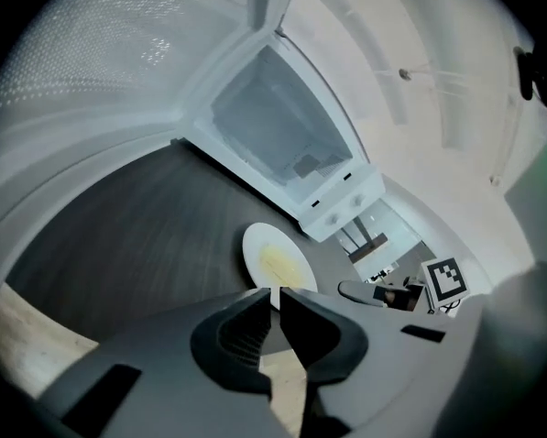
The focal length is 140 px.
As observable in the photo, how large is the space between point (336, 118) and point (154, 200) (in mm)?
317

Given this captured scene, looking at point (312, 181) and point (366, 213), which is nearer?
point (312, 181)

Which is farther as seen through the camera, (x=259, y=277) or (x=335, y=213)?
(x=335, y=213)

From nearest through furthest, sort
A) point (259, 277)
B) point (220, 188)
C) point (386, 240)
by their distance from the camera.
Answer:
point (259, 277), point (220, 188), point (386, 240)

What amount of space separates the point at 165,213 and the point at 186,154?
0.151 m

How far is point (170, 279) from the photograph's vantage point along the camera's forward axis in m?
0.091

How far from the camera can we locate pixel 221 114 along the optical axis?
0.360 m

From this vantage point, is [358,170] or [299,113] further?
[299,113]

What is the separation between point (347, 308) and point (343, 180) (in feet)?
1.048

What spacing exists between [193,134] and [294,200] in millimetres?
262

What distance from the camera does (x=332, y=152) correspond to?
0.346 meters

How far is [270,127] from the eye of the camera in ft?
1.402

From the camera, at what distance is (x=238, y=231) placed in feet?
0.645

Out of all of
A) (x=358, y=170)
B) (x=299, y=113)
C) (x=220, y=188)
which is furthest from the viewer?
(x=299, y=113)

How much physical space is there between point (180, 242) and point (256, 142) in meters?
0.445

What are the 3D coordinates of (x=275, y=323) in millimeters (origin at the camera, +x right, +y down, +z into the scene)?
(2, 123, 140)

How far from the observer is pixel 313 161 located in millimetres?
389

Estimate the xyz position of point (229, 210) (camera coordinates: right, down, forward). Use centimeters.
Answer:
(-6.9, -1.4, 21.2)

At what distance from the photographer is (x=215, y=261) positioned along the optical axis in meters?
0.136

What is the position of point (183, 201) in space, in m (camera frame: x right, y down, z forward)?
(-0.109, -0.022, 0.151)

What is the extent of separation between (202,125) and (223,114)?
0.755 ft

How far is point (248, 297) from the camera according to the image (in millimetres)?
87

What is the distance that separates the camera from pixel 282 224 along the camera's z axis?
33.6 cm
